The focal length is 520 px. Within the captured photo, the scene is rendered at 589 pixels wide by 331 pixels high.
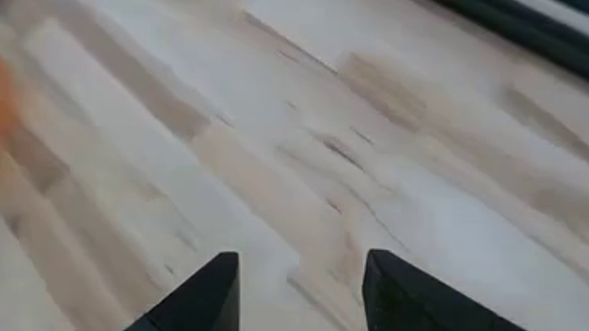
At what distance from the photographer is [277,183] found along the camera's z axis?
41.6 cm

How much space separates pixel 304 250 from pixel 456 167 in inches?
4.92

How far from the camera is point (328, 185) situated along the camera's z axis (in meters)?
0.404

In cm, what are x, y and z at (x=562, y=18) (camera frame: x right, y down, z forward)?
(19.3, -10.6, 39.4)

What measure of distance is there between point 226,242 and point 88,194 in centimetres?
15.2

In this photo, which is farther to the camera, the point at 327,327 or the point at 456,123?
the point at 456,123

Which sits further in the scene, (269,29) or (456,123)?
(269,29)

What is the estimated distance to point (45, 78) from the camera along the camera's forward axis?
0.540m

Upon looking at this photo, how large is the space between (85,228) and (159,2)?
247 mm

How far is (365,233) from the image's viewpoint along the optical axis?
38.1cm

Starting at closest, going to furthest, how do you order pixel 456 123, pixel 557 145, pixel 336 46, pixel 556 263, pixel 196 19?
1. pixel 556 263
2. pixel 557 145
3. pixel 456 123
4. pixel 336 46
5. pixel 196 19

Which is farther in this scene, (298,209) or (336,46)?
(336,46)

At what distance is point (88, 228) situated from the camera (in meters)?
0.449

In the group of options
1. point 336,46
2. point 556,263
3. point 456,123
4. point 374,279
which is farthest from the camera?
point 336,46

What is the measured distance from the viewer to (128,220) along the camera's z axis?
17.36 inches

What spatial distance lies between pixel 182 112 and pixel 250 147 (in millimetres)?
82

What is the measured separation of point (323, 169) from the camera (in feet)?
1.343

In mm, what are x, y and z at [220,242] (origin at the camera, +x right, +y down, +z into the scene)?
(-60, 62, 409)

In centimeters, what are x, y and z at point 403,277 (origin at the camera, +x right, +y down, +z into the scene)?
(1.9, 2.0, 9.1)

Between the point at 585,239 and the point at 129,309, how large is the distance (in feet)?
1.093

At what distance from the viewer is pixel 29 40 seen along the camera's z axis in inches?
22.53

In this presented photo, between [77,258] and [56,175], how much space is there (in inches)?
3.65

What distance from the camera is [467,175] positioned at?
0.378 meters
